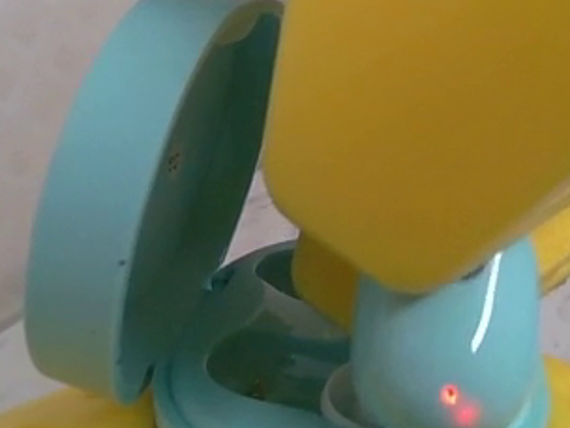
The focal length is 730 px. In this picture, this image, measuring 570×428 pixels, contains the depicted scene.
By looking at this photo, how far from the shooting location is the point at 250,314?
7.7 centimetres

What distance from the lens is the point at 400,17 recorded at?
0.044 meters

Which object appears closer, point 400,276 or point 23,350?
point 400,276

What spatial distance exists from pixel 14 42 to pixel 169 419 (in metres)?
0.593

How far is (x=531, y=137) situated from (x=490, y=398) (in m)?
0.021

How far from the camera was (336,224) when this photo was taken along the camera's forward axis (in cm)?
5.1

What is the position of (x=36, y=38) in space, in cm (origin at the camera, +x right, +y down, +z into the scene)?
(-20.5, -14.5, 61.5)

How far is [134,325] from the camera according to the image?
6.8 cm

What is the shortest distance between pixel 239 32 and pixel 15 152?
24.08 inches

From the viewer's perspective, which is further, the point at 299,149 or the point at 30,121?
the point at 30,121

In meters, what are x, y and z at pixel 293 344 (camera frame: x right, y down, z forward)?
(0.001, 0.013, 0.075)

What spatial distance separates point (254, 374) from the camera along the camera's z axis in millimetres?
73

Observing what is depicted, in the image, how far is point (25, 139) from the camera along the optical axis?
25.03 inches

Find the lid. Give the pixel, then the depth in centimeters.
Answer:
(134, 198), 5.3 centimeters

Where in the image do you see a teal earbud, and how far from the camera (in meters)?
(443, 357), 0.053 meters

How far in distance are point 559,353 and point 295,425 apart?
1.824 feet

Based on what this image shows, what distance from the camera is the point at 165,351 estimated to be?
7.3 centimetres

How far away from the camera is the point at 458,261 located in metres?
0.048

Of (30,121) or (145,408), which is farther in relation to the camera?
(30,121)
